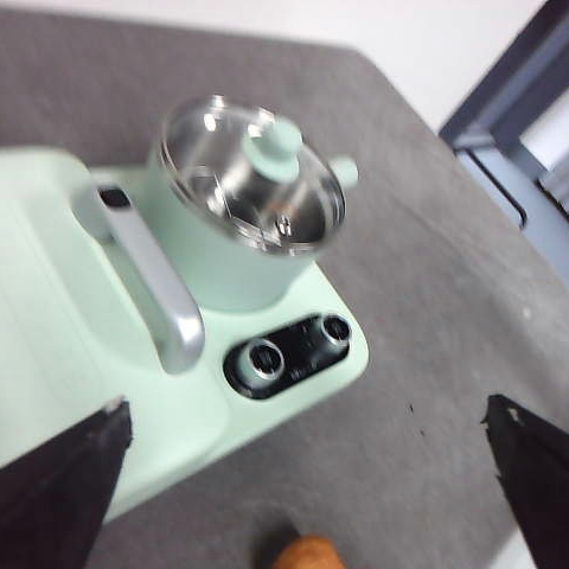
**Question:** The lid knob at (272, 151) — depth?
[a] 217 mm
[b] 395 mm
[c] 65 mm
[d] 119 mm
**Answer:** b

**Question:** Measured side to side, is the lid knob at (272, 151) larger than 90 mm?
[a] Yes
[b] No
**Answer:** b

